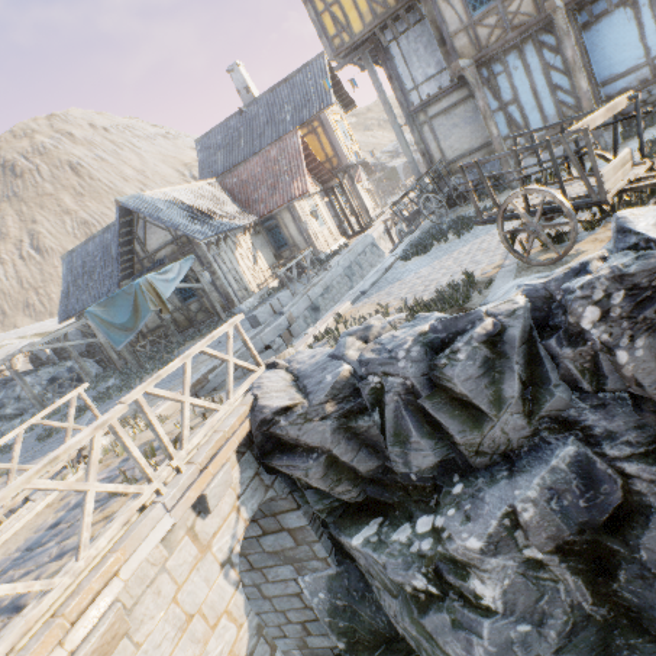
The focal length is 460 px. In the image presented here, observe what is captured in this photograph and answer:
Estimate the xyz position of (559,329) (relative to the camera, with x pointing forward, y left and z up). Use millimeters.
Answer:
(5481, -2806, -21)

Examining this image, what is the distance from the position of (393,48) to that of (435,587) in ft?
57.9

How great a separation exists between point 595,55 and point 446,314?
497 inches

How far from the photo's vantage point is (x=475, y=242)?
34.8ft

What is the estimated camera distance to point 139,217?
20.3 meters

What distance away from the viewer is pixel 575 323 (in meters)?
5.24

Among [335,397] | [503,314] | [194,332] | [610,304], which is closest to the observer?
[610,304]

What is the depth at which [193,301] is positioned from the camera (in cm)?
2081

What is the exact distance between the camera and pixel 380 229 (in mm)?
27147

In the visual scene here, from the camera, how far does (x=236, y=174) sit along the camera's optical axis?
83.1 ft

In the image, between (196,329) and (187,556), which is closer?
(187,556)

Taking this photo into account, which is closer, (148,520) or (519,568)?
(148,520)

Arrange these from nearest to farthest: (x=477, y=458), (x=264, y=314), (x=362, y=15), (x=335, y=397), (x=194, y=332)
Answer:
(x=477, y=458) < (x=335, y=397) < (x=264, y=314) < (x=362, y=15) < (x=194, y=332)

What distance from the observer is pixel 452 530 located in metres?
6.01

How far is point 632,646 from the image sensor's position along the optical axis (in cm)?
579

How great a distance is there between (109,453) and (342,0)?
1670 centimetres

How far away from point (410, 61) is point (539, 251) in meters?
12.7

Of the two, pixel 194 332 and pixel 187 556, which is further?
pixel 194 332

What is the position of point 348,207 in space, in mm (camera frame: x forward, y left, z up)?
(30810, -1399, 7920)

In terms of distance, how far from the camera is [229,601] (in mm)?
6067

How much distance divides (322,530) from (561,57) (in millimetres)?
14120

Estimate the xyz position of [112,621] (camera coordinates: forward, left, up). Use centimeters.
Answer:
(454, 209, -287)

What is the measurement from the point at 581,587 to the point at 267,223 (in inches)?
829
